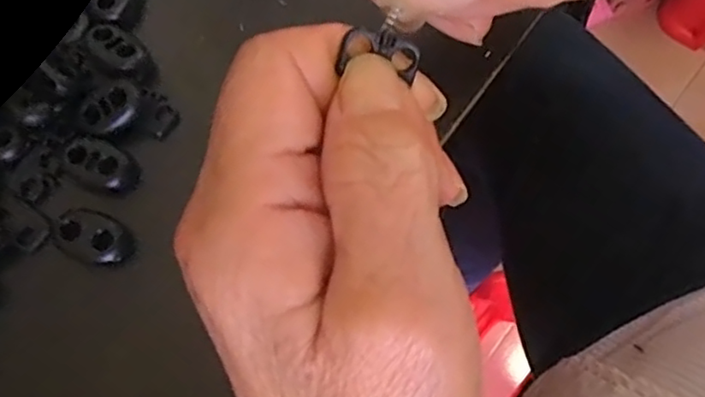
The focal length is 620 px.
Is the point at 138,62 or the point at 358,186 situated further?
the point at 138,62

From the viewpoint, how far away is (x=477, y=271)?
2.098ft

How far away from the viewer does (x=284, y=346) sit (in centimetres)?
11.3

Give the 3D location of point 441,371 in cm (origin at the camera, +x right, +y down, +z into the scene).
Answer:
(1.6, 3.0, 10.9)

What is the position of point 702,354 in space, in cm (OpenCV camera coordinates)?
(15.0, 6.7, 26.7)

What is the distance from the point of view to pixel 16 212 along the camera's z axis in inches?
7.40

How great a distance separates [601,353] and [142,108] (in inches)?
9.46

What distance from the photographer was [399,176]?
113 millimetres

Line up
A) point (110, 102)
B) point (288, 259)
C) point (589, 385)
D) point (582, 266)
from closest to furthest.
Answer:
point (288, 259), point (110, 102), point (589, 385), point (582, 266)

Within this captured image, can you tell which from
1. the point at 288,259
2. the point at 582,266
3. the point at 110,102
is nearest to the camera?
the point at 288,259

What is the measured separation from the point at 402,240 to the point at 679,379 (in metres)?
0.207

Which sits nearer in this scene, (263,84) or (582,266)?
(263,84)

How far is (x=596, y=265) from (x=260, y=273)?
37.5cm

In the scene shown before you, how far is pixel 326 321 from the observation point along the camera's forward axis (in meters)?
0.110

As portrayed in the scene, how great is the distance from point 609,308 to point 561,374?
0.135 metres

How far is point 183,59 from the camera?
216mm

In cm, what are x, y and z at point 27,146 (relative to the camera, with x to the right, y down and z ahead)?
(-10.0, -1.6, 19.2)

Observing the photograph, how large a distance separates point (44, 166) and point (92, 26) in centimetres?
4.8

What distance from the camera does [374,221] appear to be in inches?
4.36

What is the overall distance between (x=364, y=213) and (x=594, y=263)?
36.7 centimetres

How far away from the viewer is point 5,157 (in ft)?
0.626

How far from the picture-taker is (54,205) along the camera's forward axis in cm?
19.0
